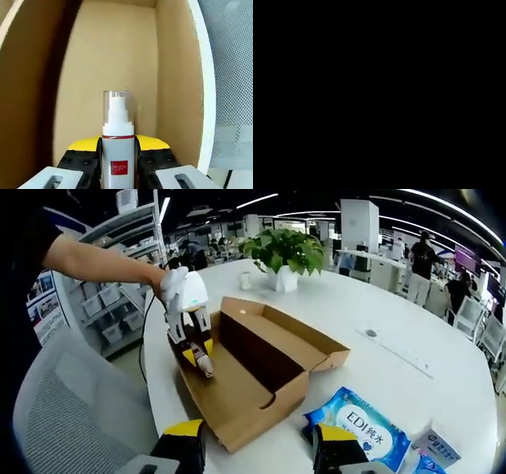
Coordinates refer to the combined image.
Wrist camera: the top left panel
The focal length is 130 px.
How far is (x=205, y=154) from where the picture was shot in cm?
7.5

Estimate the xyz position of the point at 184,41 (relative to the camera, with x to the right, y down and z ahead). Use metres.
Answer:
(0.053, -0.046, 0.104)

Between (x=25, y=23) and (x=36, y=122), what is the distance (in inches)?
4.21

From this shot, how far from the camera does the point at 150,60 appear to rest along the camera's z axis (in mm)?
172

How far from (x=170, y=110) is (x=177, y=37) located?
73 mm

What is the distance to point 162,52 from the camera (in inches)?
6.28

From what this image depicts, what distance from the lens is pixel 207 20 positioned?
223 millimetres

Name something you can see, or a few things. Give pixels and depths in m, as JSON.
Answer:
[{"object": "open cardboard box", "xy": [14, 86], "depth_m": 0.086}, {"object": "spray bottle", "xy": [118, 162], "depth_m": 0.102}]

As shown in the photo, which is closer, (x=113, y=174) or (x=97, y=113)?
(x=113, y=174)

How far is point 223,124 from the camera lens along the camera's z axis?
0.620ft

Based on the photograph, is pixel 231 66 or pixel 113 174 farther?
pixel 231 66

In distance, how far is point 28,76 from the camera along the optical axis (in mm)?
107

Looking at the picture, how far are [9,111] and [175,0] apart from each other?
0.200 meters

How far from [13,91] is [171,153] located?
0.135 meters

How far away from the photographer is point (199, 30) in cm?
8.6

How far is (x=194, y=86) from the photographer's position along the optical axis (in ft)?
0.300

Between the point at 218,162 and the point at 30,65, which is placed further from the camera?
the point at 218,162

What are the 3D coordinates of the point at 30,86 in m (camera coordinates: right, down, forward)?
(-0.099, -0.005, 0.110)
